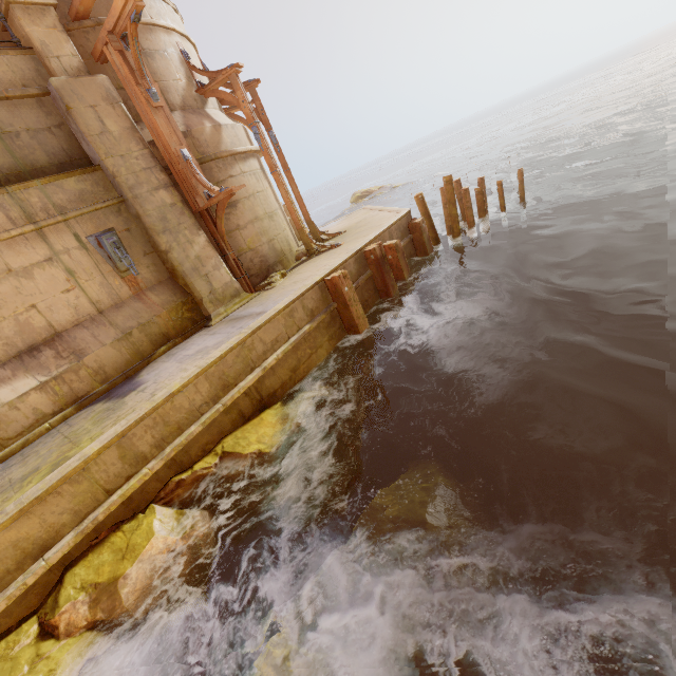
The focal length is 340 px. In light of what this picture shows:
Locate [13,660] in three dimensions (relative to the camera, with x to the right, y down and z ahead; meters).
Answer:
(-3.42, 3.40, 3.56)

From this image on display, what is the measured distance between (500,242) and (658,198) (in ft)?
14.1

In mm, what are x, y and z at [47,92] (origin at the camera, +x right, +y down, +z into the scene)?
(-5472, -4618, 6355)

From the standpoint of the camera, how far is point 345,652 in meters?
3.06

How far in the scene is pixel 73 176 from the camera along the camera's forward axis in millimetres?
6562

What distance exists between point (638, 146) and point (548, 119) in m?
32.5

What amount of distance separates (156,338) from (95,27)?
6.59m

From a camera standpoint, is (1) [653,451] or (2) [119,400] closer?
(1) [653,451]

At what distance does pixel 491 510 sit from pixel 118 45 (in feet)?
32.9

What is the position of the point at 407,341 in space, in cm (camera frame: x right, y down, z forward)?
(176, 9, 859)

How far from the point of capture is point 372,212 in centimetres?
1335

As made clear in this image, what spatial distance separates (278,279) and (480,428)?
6021 mm

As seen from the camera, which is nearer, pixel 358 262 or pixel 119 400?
pixel 119 400

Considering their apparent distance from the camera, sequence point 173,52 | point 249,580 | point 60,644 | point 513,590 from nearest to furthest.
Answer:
point 513,590 < point 60,644 < point 249,580 < point 173,52

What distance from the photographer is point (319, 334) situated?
7516 millimetres

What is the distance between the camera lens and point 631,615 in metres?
2.80

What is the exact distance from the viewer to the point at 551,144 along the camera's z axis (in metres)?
25.1

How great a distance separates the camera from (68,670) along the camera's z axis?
356 centimetres

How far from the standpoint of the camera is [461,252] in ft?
37.2

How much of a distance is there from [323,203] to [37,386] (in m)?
79.0

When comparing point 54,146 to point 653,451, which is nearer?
point 653,451

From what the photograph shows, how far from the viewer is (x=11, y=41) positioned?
6.16 m

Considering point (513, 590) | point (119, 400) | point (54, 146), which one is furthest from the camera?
point (54, 146)
